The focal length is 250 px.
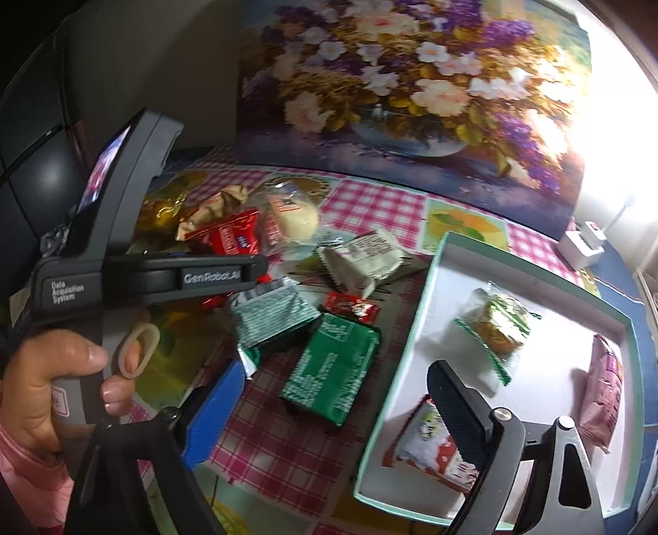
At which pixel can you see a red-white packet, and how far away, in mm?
[428, 449], 112 mm

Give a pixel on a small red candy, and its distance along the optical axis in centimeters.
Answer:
(352, 307), 19.0 centimeters

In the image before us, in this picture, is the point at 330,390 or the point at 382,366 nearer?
the point at 330,390

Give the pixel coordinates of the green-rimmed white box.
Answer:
(412, 342)

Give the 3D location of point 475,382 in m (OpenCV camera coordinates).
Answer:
(0.105, 0.069, 0.157)

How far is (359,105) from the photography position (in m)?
0.294

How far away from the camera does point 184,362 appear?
0.582ft

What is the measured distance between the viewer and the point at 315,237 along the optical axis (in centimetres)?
25.7

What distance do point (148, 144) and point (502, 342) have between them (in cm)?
24.9

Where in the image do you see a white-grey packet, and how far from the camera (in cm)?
[366,259], 21.7 cm

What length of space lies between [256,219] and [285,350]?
0.121 meters

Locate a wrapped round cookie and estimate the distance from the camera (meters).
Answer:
[498, 325], 0.162 meters

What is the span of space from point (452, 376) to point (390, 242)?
0.556 feet

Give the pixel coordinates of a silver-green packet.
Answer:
(276, 317)

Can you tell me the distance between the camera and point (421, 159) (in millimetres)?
307

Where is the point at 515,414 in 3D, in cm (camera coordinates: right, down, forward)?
(13.7, 9.3, 13.6)

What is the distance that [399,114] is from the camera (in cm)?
28.2

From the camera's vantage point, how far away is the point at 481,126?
0.800ft

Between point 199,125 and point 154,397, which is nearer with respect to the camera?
point 154,397

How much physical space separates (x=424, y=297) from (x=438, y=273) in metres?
0.065

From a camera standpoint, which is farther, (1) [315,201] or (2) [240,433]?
(1) [315,201]

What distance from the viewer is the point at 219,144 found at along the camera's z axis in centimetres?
52.6

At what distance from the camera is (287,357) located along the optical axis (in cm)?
18.2
